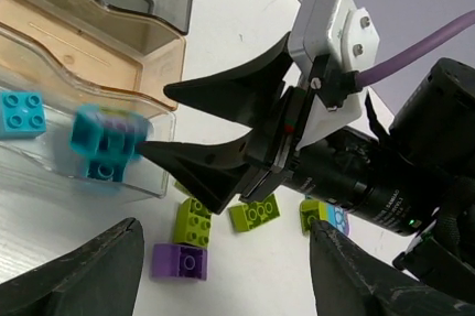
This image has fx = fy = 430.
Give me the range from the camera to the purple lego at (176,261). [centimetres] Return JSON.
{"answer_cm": 41}
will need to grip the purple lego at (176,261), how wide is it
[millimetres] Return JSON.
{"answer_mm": 32}
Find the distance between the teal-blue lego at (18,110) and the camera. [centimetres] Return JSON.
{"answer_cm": 33}
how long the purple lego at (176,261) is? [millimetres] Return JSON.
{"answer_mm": 55}
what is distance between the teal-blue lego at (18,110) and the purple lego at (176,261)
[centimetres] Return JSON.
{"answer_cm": 19}
